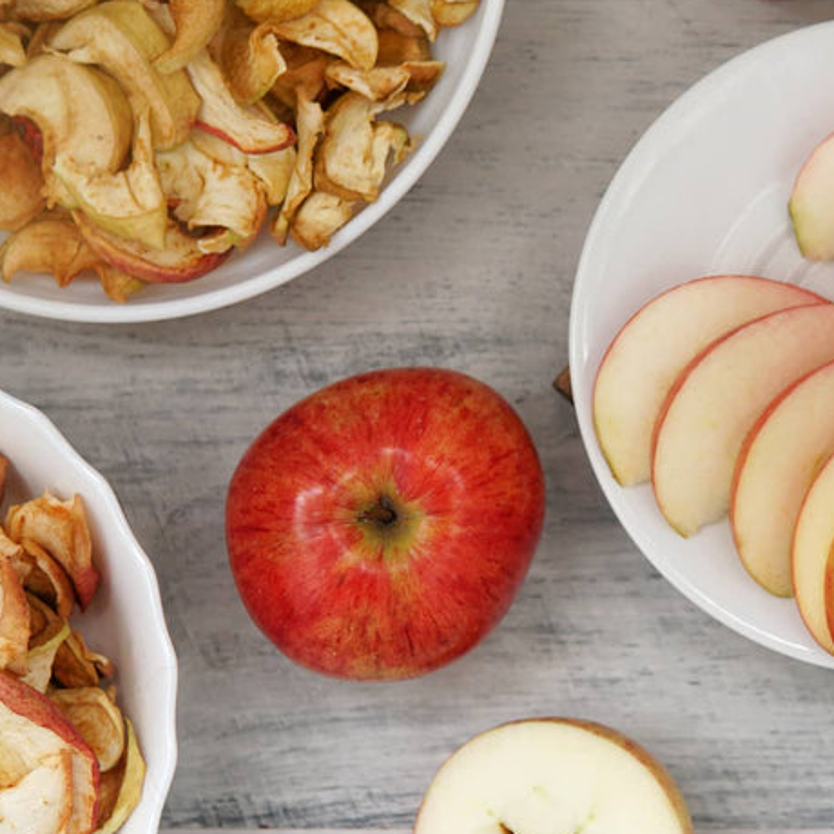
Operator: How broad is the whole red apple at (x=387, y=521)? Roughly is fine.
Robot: 8 centimeters
